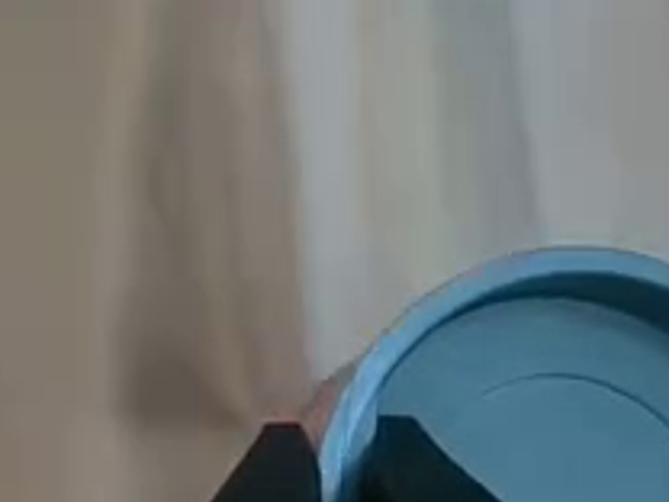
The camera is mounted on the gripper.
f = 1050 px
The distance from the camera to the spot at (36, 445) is 18.5 centimetres.
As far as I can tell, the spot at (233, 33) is 23.9 centimetres from the camera.
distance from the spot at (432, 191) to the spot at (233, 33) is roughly 5.8 centimetres
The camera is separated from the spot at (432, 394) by 11.2 centimetres.
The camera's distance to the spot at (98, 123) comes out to 22.0 centimetres.
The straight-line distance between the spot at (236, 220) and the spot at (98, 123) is 3.7 centimetres.
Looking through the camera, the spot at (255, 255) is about 21.3 centimetres away.
